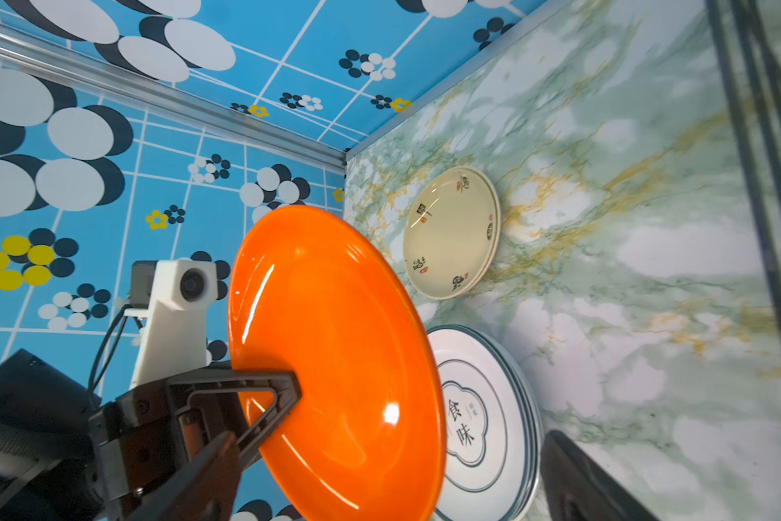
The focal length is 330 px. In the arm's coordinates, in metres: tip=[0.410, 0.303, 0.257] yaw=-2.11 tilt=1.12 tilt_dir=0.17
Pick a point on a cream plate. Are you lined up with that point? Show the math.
Cream plate: at (448, 231)
Where the gripper would land, going straight down: (447, 440)
Error right in the picture ≈ -0.169 m
Error up in the picture ≈ 0.177 m
Picture right, in the arm's axes = (cos(yaw), sin(yaw)) = (cos(-2.11), sin(-2.11)) = (-0.513, -0.858)
Picture up, in the arm's axes = (-sin(yaw), cos(yaw)) = (0.858, -0.513)
Move = error right × picture right + error up × picture up = -0.169 × (-0.513, -0.858) + 0.177 × (0.858, -0.513) = (0.239, 0.054) m
Goal = tip + move = (0.410, 0.303) + (0.239, 0.054) = (0.649, 0.357) m
Length of the move = √(0.239² + 0.054²) = 0.245 m
Lined up (within 0.02 m)? 0.245 ≥ 0.02, so no
